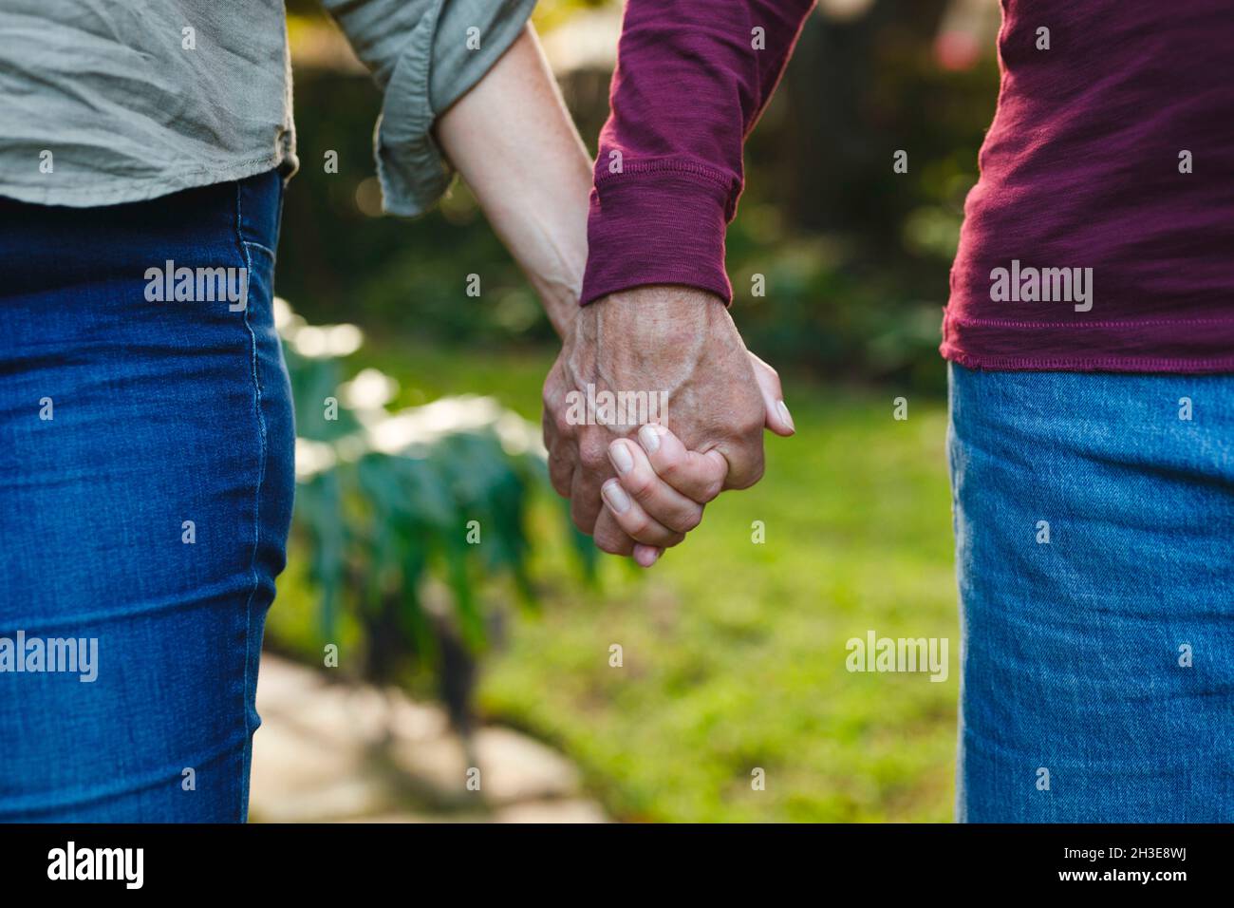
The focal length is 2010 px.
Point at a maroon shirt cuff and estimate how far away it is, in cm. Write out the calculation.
Location: (658, 229)
Endpoints: (588, 255), (732, 199)
Span in pixels = √((732 - 588)² + (255 - 199)²) = 155 px
True span ≈ 9.0 cm
Distance from the camera = focal length × true span / span in pixels = 2010 × 9.0 / 155 = 116.7 cm
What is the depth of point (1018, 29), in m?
1.13
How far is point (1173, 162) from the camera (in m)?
1.07
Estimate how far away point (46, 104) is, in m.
1.01
